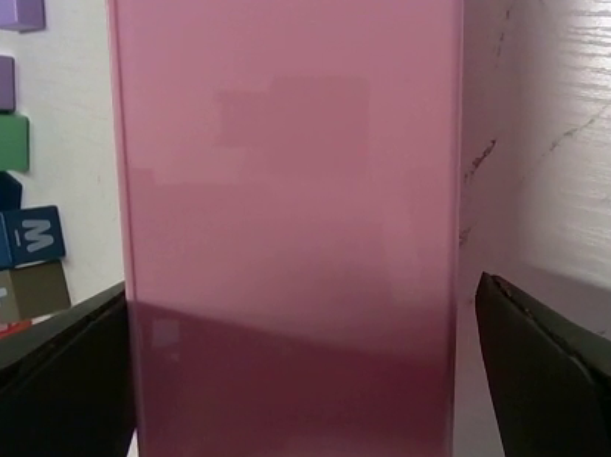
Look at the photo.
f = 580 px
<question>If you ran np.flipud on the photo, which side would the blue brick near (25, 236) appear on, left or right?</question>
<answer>left</answer>
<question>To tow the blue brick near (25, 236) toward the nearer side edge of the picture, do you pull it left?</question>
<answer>yes</answer>
